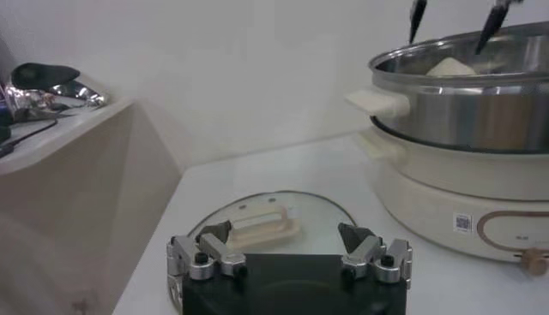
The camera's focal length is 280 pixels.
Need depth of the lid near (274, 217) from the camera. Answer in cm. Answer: 39.8 cm
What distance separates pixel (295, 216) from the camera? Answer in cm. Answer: 46.8 cm
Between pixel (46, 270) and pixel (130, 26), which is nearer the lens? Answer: Pixel (130, 26)
